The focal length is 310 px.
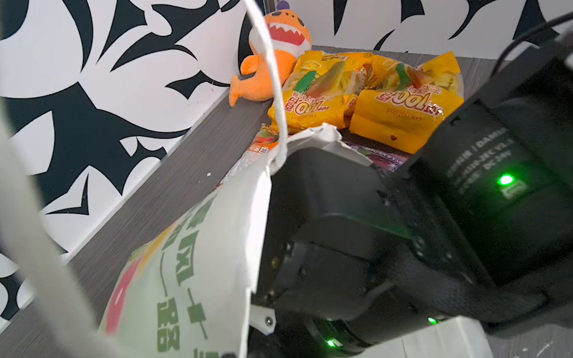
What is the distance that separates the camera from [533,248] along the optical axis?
12.0cm

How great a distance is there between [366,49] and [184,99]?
42.1 cm

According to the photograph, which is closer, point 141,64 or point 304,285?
point 304,285

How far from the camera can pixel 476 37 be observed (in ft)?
2.12

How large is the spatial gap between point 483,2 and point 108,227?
72.8cm

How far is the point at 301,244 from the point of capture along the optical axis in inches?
4.52

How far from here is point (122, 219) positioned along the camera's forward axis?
1.586ft

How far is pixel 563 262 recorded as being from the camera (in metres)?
0.12

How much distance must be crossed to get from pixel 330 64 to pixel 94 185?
445 mm

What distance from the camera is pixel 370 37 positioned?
0.74 metres

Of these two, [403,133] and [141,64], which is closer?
[403,133]

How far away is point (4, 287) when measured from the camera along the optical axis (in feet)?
1.29

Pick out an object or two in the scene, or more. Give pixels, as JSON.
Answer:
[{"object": "cord handle", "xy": [51, 274]}]

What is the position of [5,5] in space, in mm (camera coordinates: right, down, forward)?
(-341, -198, 342)

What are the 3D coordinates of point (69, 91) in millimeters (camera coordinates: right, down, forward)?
(-320, -122, 425)

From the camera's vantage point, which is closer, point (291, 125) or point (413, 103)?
point (413, 103)

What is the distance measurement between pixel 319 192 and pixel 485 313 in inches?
3.15

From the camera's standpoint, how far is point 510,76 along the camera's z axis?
0.462ft
